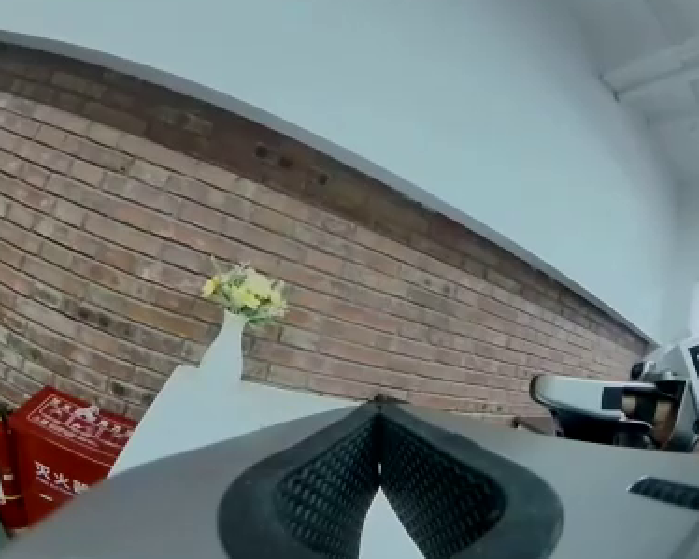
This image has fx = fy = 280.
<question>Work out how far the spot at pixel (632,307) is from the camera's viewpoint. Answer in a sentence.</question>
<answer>The z-distance from the camera to the spot at pixel (632,307) is 126.3 centimetres.</answer>
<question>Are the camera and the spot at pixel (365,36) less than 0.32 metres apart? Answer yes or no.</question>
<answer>no</answer>
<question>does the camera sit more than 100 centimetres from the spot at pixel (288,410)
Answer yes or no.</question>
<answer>no</answer>
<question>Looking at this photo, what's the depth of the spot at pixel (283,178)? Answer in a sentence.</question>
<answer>The distance from the camera to the spot at pixel (283,178) is 74.4 centimetres.</answer>
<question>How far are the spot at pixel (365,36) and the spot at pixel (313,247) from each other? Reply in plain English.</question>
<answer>Straight-line distance, the spot at pixel (365,36) to the spot at pixel (313,247): 62.7 centimetres.</answer>
